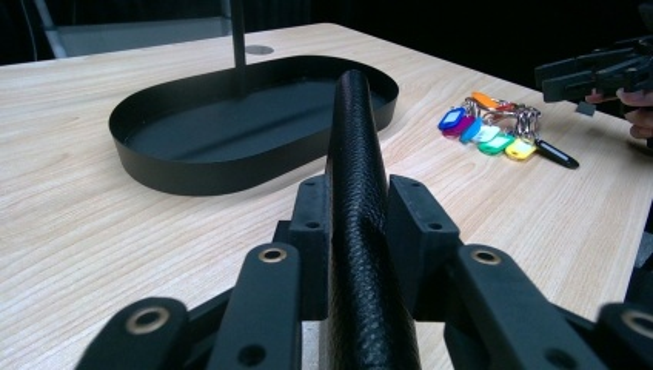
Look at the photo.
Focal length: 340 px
camera range to the spot at (33, 144) (centimeters): 27.6
front-most of the spot at (199, 114), the spot at (465, 221): spot at (465, 221)
tags position in the image: (496, 145)
